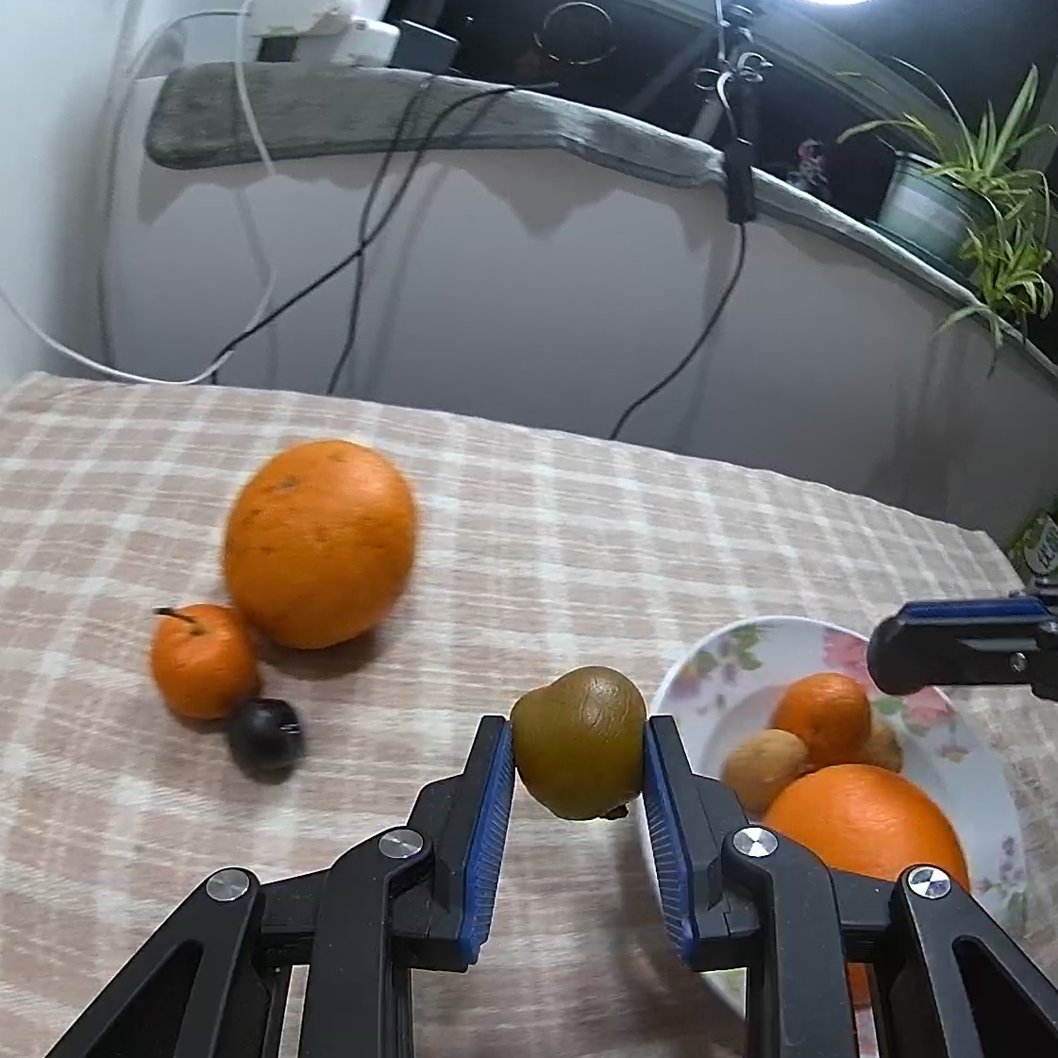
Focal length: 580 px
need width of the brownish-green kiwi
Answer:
0.027 m.
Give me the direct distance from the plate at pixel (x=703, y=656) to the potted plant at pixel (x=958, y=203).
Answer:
0.577 m.
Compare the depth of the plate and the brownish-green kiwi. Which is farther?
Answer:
The plate.
